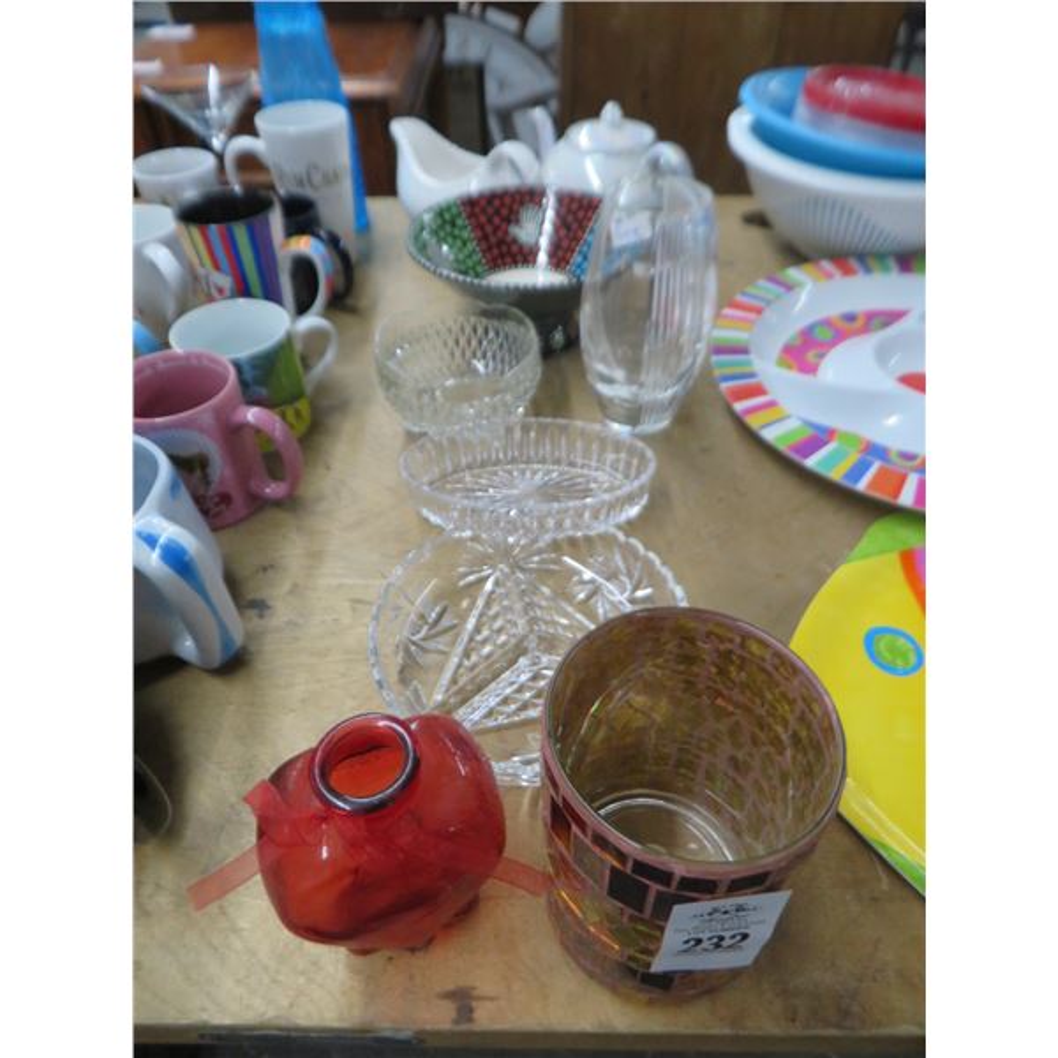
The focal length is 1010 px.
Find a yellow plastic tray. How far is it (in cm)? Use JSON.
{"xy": [879, 683], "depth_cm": 50.5}
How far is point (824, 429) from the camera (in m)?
0.67
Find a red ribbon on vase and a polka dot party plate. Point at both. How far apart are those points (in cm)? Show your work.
Red ribbon on vase: at (353, 836), depth ≈ 36.8 cm
Polka dot party plate: at (834, 371), depth ≈ 72.9 cm
Offset across the image ≈ 36.5 cm
Depth offset = 72.9 − 36.8 = 36.1 cm
Total distance = √(offset across the image² + depth offset²) = √(36.5² + 36.1²) = 51.3 cm
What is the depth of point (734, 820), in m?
0.45
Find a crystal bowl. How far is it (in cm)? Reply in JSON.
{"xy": [501, 628], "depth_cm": 55.7}
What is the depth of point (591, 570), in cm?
58.7
